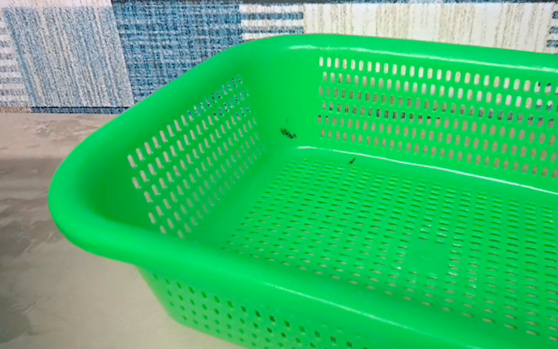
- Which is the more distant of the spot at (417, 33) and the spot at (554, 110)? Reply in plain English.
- In terms of distance to the camera, between the spot at (417, 33) and the spot at (554, 110) the larger belongs to the spot at (417, 33).
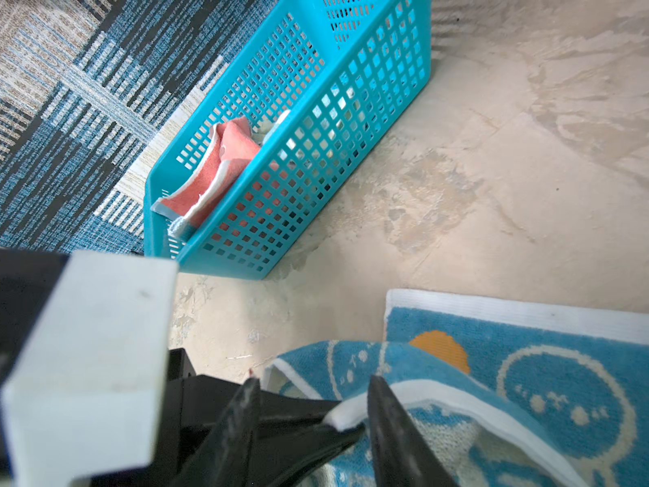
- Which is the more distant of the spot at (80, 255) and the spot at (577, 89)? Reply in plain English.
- In terms of distance to the camera, between the spot at (80, 255) and the spot at (577, 89) the larger belongs to the spot at (577, 89).
